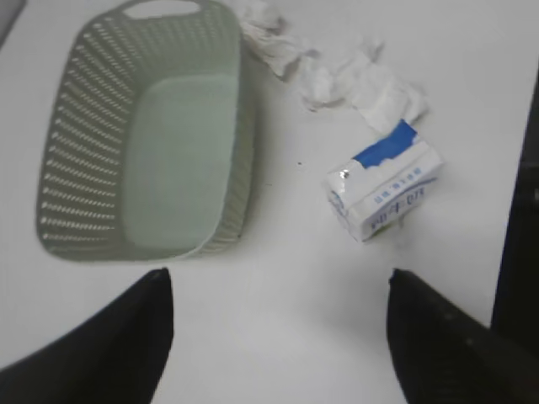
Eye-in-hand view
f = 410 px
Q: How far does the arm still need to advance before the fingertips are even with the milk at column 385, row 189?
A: 13.4 centimeters
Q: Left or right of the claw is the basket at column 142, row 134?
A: left
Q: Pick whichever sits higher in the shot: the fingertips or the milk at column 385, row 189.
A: the milk at column 385, row 189
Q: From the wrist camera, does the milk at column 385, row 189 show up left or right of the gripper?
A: right
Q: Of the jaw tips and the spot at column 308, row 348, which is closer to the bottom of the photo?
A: the spot at column 308, row 348
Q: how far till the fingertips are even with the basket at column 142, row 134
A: 30.7 centimeters
